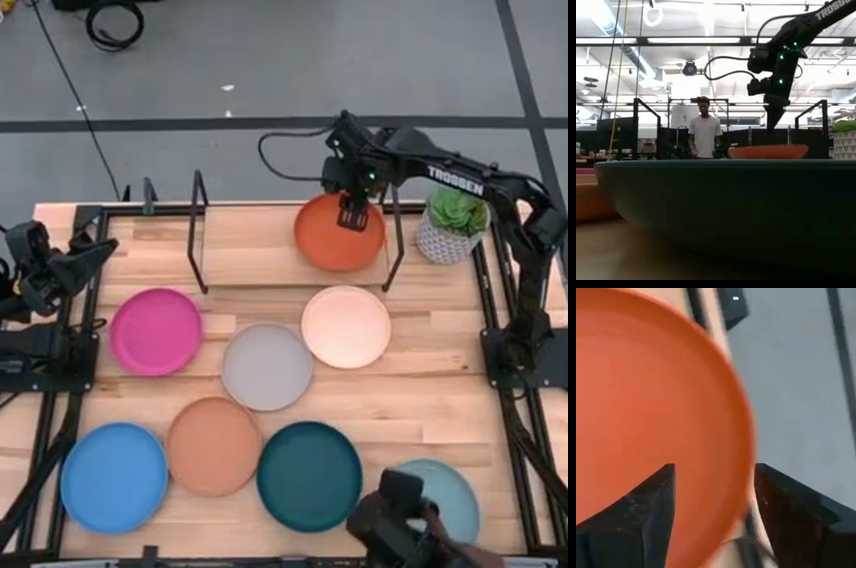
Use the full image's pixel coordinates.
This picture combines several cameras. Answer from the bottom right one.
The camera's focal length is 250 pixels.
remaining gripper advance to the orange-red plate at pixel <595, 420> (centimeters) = 8.7
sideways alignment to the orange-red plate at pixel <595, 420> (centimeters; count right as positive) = -8.6
